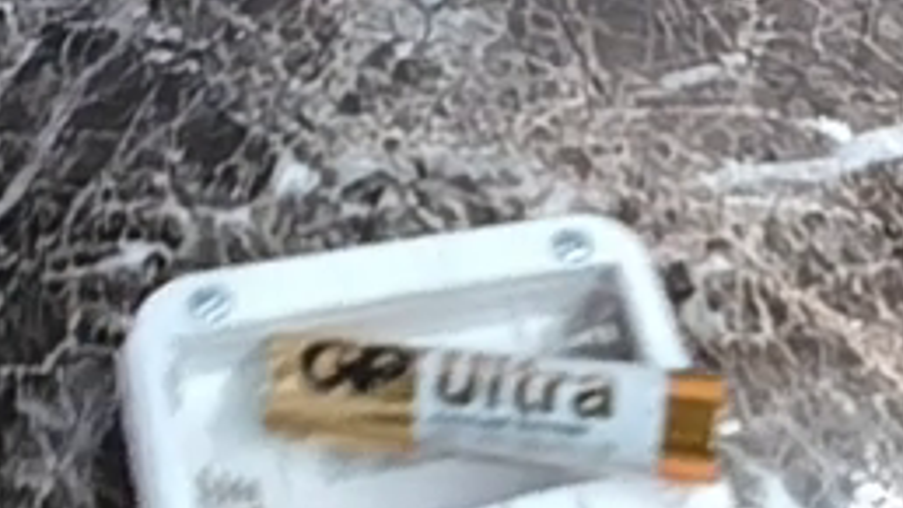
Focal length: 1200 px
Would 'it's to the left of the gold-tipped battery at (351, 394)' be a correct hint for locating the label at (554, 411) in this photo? no
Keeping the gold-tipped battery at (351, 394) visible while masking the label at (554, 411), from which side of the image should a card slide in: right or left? right
